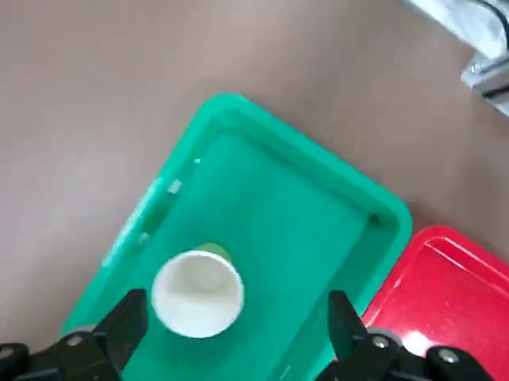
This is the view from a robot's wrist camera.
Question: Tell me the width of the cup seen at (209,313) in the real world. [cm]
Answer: 7.5 centimeters.

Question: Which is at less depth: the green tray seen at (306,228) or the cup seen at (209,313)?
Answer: The cup.

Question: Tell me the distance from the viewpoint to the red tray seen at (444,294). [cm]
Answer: 36.3 centimeters.

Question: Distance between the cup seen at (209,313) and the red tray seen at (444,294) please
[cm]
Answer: 28.2 centimeters.

